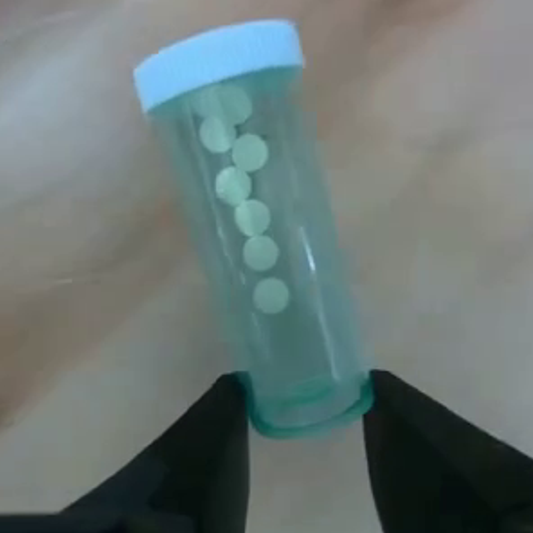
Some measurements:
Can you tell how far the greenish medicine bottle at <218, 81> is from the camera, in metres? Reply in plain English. The camera is separated from the greenish medicine bottle at <218, 81> by 0.084 m.
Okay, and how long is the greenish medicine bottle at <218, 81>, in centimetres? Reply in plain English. The longest visible dimension of the greenish medicine bottle at <218, 81> is 6.5 cm.
